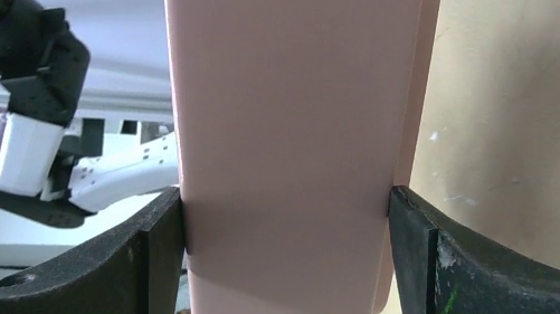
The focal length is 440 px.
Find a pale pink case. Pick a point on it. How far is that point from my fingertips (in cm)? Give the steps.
Where the fingertips would meet: pixel (289, 193), depth ≈ 15.0 cm
Pale pink case: pixel (293, 11), depth ≈ 11.3 cm
Ahead = object depth - fingertip depth = 11.3 - 15.0 = -3.7 cm
Right of the fingertips ≈ 0.1 cm
Down from the fingertips ≈ -5.0 cm
Straight-line distance = sqrt(ahead^2 + right^2 + down^2) = sqrt((-3.7)^2 + 0.1^2 + (-5.0)^2) = 6.2 cm
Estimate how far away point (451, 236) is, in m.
0.096
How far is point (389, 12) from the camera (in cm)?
11.7
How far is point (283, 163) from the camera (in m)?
0.130
